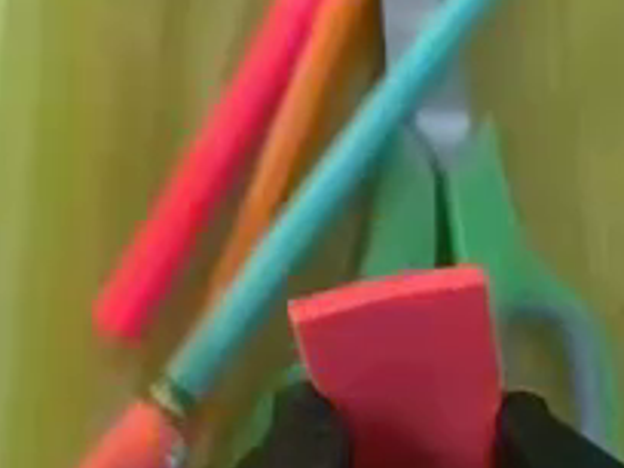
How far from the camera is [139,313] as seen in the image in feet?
0.623

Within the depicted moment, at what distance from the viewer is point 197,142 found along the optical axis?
20.3 centimetres

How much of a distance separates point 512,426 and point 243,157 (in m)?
0.117

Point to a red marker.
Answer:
(230,126)

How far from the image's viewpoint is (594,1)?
0.226 meters

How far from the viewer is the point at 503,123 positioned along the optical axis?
21.2cm

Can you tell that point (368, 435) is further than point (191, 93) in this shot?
No

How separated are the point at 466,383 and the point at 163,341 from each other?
108 millimetres

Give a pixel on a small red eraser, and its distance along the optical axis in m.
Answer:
[393,402], 0.093 m

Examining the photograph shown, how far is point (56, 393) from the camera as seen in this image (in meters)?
0.186

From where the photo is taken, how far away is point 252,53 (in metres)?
0.208

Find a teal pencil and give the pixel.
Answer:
[426,62]

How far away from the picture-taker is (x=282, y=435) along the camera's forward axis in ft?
0.298

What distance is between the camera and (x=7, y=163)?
19.9cm

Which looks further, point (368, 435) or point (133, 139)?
point (133, 139)

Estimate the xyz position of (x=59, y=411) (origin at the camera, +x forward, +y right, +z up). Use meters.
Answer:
(0.185, -0.047, -0.033)

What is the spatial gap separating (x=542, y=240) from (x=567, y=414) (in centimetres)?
3.9

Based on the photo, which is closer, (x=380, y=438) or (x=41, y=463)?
(x=380, y=438)

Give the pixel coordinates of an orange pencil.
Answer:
(338, 16)

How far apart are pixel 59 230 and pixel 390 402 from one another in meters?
0.118

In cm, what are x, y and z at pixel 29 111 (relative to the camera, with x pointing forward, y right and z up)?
(20.3, -5.7, 2.5)
